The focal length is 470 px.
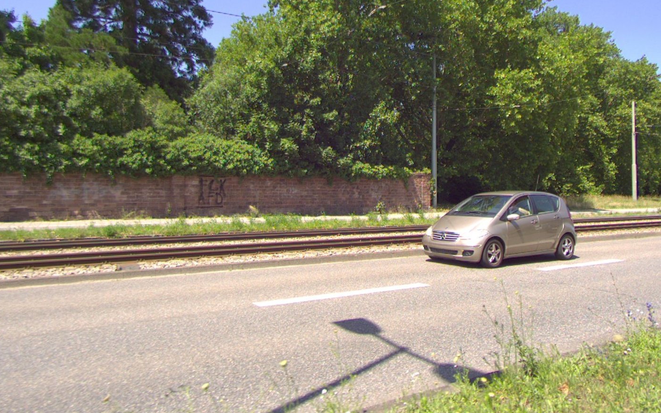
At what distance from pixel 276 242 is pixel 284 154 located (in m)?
12.7

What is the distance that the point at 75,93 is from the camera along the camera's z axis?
1911cm

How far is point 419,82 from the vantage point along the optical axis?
27796 millimetres

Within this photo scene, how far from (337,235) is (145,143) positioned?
10826mm

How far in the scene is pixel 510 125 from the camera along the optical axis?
2888cm

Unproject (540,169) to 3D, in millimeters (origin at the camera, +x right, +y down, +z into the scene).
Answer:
(19079, -3223, 42131)

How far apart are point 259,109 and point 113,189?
8.29 meters

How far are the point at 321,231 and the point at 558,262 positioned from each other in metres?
7.60

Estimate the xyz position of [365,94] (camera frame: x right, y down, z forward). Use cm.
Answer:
(203, -622, 2664)

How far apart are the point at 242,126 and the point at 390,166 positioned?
884 centimetres

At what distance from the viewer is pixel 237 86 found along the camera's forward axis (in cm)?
2421

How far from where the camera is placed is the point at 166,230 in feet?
46.9

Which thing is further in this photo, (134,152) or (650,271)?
(134,152)

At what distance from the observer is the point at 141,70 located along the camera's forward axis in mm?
25345

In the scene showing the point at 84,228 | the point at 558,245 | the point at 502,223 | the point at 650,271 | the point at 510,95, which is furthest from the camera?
the point at 510,95

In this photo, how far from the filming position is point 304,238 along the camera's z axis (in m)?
11.6

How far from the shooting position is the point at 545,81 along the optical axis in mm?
29690

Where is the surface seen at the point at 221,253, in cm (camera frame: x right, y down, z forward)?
(-230, 96, 989)

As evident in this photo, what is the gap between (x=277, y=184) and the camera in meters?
23.9

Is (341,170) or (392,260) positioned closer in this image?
(392,260)

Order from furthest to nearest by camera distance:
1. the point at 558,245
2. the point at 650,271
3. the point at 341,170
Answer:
the point at 341,170 > the point at 558,245 > the point at 650,271

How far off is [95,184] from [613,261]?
1893cm

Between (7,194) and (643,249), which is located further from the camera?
(7,194)
